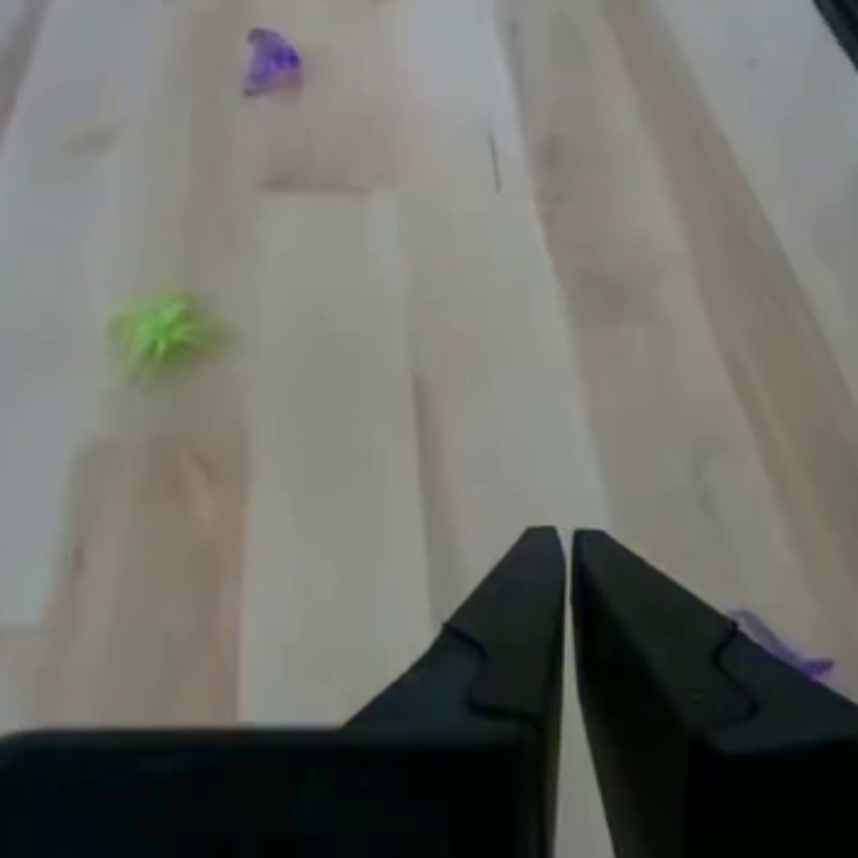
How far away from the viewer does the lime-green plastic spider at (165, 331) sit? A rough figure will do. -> 0.22 metres.
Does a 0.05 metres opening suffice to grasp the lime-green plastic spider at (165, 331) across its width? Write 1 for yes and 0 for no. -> 1
